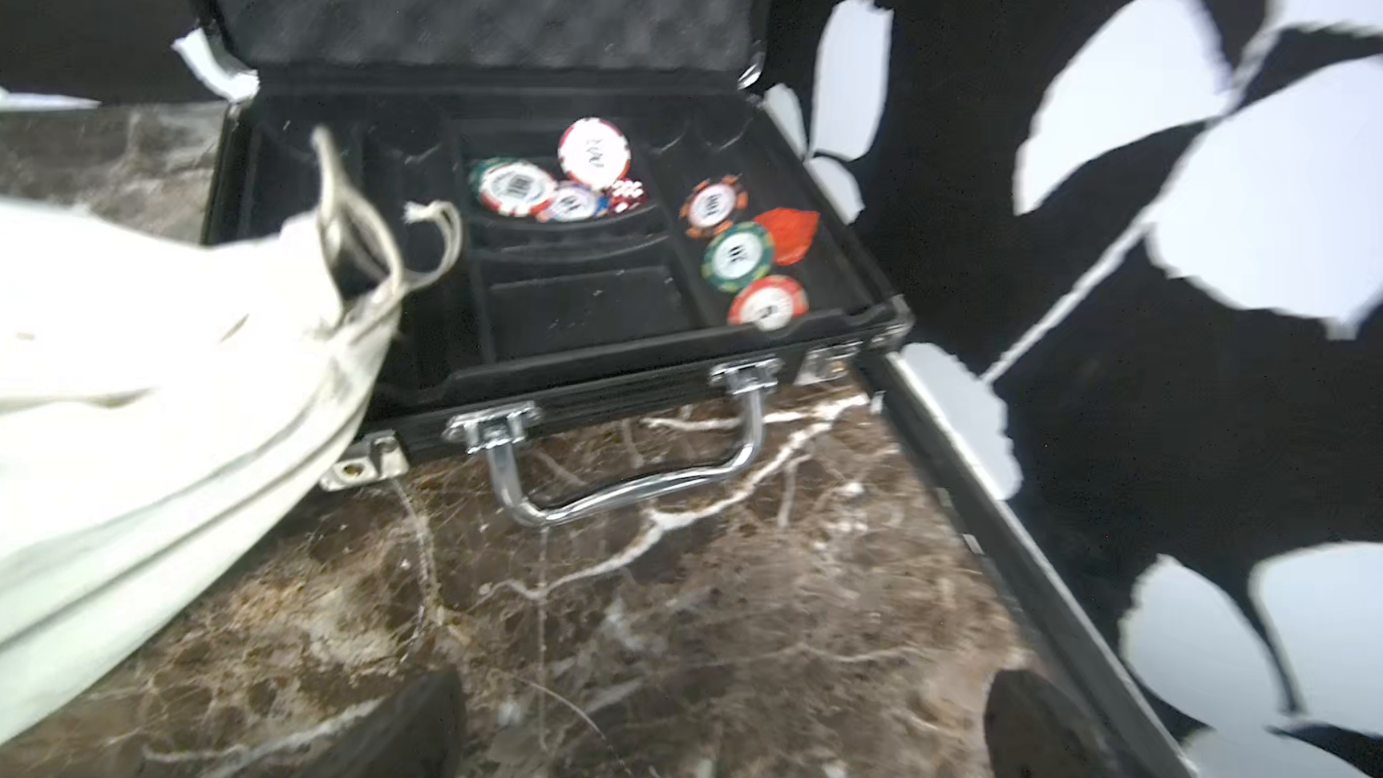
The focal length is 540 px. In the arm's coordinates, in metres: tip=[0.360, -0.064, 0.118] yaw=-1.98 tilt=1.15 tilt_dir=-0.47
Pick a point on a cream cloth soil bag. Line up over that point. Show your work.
Cream cloth soil bag: at (167, 372)
Going straight down, the gripper lands at: (670, 766)
Gap right in the picture ≈ -0.123 m
Gap up in the picture ≈ 0.053 m
Picture right, in the arm's axes = (cos(yaw), sin(yaw)) = (cos(-1.98), sin(-1.98)) = (-0.398, -0.917)
Picture up, in the arm's axes = (-sin(yaw), cos(yaw)) = (0.917, -0.398)
Move = gap right × picture right + gap up × picture up = -0.123 × (-0.398, -0.917) + 0.053 × (0.917, -0.398) = (0.098, 0.092) m
Target = tip + move = (0.360, -0.064) + (0.098, 0.092) = (0.458, 0.028) m
Length of the move = √(0.098² + 0.092²) = 0.134 m
Lined up before the move (within 0.02 m)? 0.134 ≥ 0.02, so no
